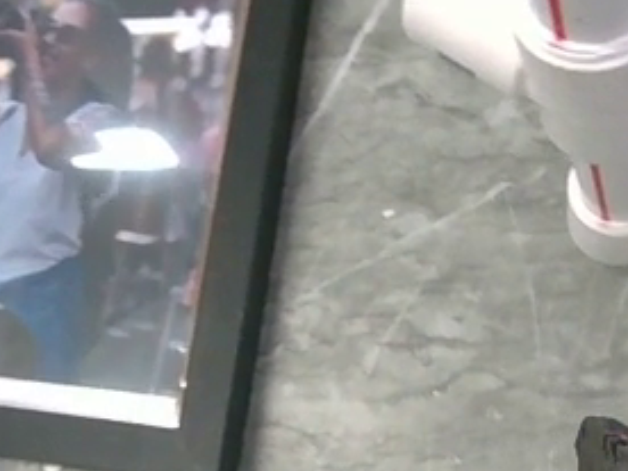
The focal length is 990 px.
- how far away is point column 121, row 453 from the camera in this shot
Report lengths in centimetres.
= 38.0
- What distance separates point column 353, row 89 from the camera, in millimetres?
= 408
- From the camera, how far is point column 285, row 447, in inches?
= 14.7
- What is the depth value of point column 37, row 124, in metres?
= 0.438
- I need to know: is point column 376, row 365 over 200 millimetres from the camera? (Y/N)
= Y.
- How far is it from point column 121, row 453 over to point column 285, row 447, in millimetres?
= 64
